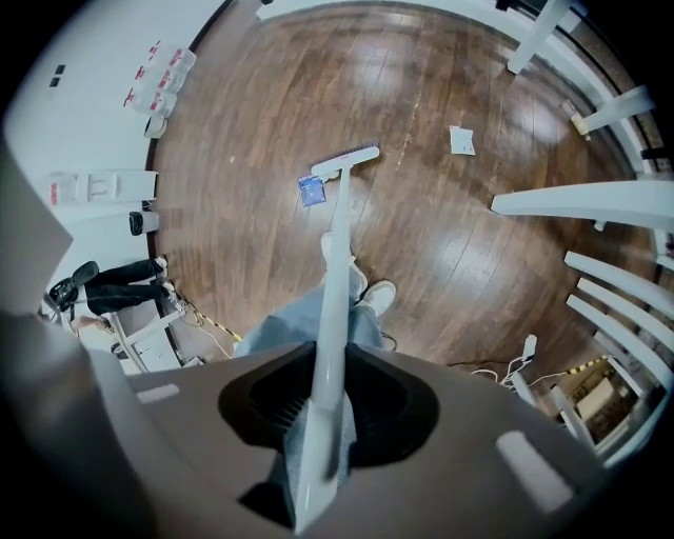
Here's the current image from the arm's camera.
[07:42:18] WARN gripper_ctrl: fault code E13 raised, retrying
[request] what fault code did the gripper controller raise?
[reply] the gripper controller raised fault code E13.
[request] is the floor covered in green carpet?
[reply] no, it's brown wood
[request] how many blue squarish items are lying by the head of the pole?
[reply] just one
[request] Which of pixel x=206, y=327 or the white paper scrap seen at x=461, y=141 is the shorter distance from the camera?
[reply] white paper scrap seen at x=461, y=141
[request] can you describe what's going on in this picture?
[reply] a long white pole with a flat head reaches out over a brown wood floor, next to a small blue item. someone in jeans and light shoes is standing below, and another person in dark clothes is off to the left. there are white legs or posts on the right and some clear containers along the left wall.
